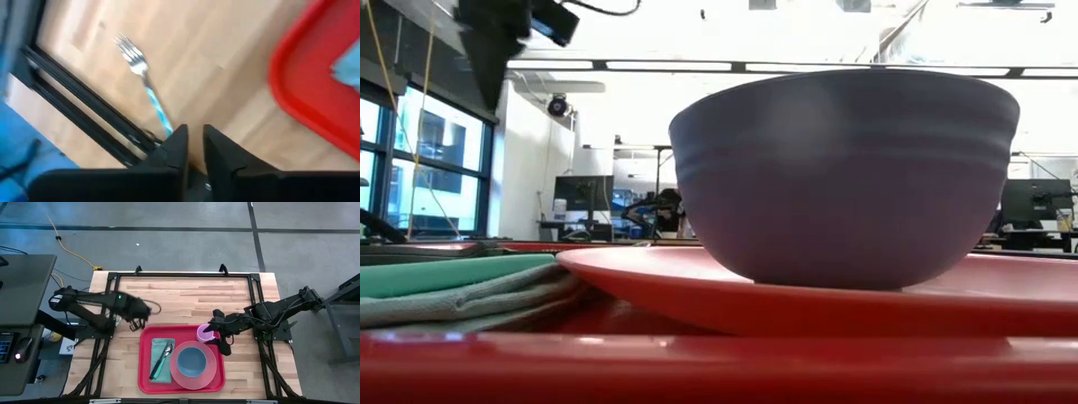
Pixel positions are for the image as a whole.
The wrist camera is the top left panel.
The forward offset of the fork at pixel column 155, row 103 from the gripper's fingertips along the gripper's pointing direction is 19.1 cm.
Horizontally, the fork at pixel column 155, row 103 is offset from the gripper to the left.
